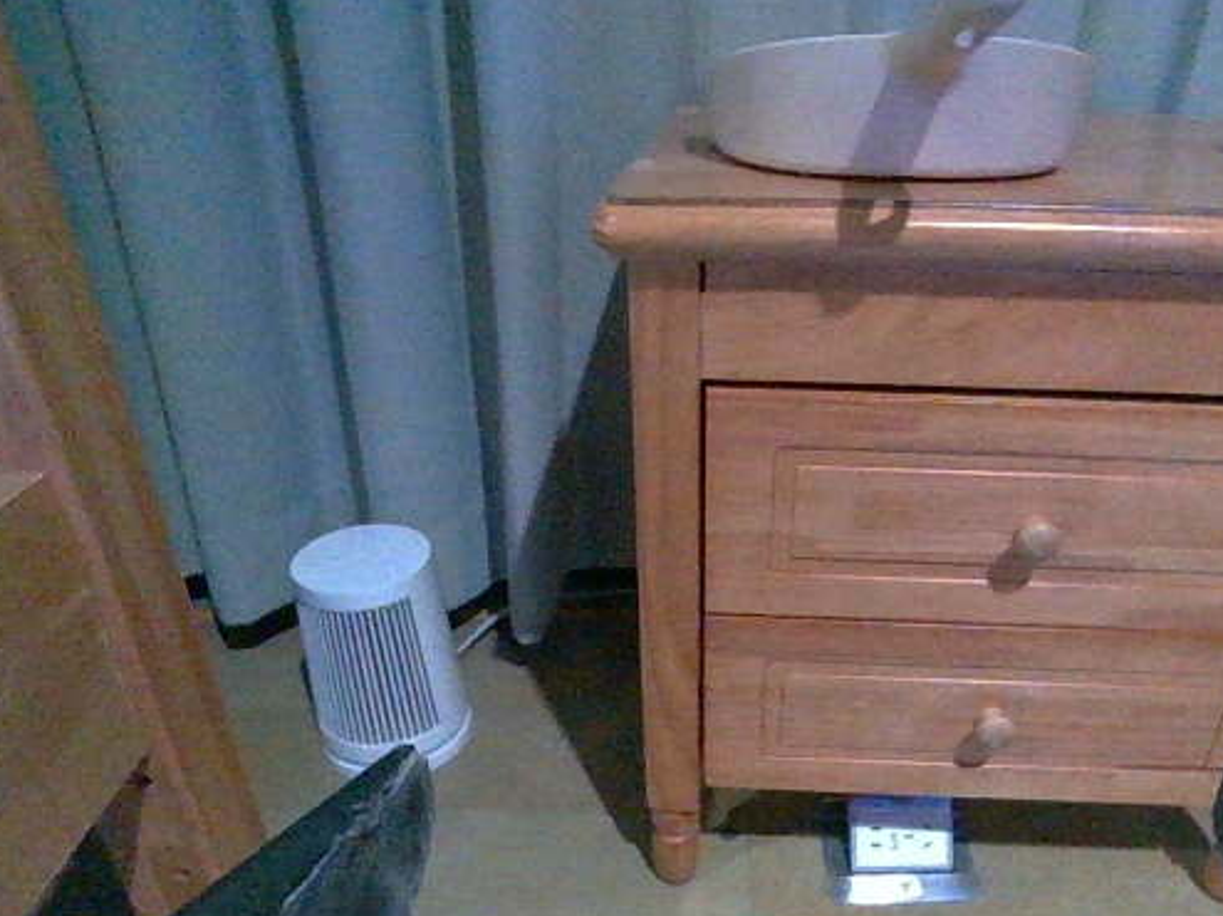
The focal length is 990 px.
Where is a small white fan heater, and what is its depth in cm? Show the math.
Pixel: (375, 625)
Opposite edges: (308, 664), (449, 635)
Size in pixels = √((449 - 308)² + (664 - 635)²) = 144 px
Physical size ≈ 11.4 cm
Distance = focal length × physical size / size in pixels = 990 × 11.4 / 144 = 78.4 cm
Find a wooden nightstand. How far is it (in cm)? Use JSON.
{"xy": [1045, 483], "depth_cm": 54.8}
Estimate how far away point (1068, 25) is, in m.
0.740
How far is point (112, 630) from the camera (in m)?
0.475
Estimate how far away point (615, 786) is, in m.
0.829
